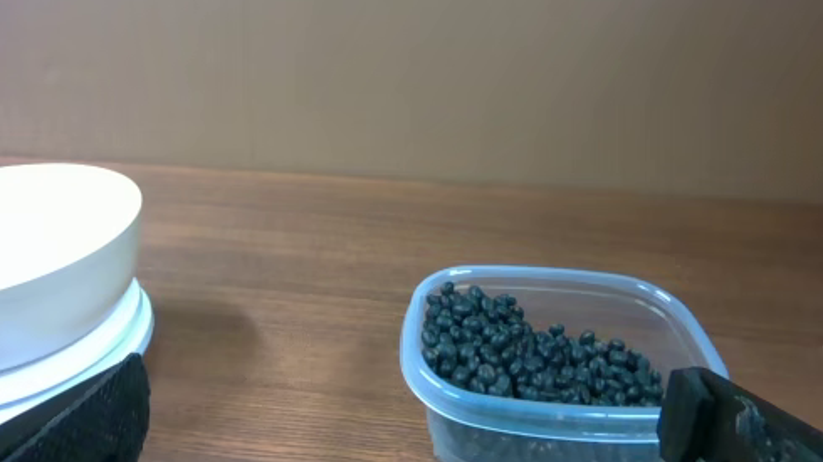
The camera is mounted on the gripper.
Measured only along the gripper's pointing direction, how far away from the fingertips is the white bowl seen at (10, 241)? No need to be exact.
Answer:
Roughly 252mm
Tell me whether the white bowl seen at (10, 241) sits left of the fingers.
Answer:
Yep
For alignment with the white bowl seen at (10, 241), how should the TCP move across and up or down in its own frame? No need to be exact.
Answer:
Left 281mm / down 115mm
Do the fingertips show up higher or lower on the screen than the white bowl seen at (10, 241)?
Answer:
Lower
